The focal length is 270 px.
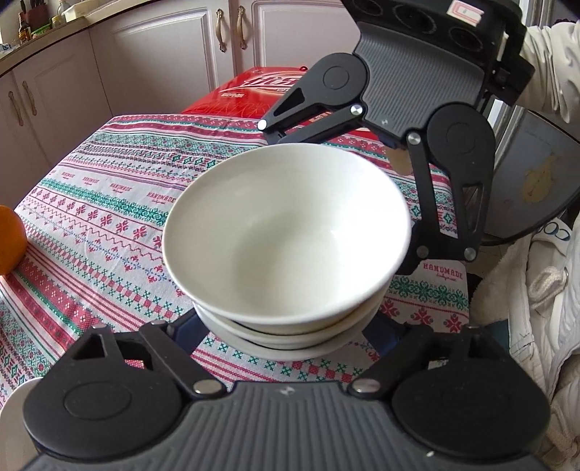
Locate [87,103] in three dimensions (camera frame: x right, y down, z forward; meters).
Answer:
(-0.799, -0.563, 0.751)

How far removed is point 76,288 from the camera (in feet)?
0.626

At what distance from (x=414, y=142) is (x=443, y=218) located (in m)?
0.147

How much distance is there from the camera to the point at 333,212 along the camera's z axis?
6.13 inches

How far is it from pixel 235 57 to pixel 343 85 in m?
0.710

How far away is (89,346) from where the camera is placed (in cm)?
7.2

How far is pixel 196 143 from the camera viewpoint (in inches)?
13.04

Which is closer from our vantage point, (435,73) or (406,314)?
(435,73)

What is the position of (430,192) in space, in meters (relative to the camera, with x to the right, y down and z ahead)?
(0.077, -0.027, 0.129)

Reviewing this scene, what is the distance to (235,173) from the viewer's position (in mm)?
150

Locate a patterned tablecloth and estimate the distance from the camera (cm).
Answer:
[109, 217], 24.4 cm

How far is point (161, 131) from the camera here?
355 mm

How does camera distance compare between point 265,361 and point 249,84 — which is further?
point 249,84

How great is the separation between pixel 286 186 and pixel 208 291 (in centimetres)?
7.7

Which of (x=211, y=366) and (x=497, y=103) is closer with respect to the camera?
(x=211, y=366)

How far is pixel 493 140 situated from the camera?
0.107 metres

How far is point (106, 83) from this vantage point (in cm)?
78.3

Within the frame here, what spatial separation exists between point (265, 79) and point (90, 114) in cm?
82.3
